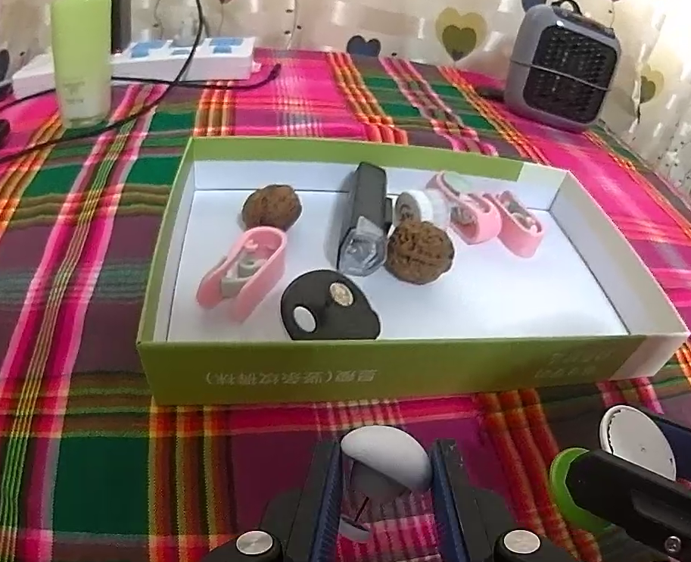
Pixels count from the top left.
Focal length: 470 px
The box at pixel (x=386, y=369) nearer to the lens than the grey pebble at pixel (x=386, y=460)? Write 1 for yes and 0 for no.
0
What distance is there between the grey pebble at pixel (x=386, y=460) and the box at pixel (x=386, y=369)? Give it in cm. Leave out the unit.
5.4
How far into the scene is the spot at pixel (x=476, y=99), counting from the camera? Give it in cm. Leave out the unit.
47.6
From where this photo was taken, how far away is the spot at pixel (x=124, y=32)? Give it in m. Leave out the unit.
0.386
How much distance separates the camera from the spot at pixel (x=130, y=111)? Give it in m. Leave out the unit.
0.345
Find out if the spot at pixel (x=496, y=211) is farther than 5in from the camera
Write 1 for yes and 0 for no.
1
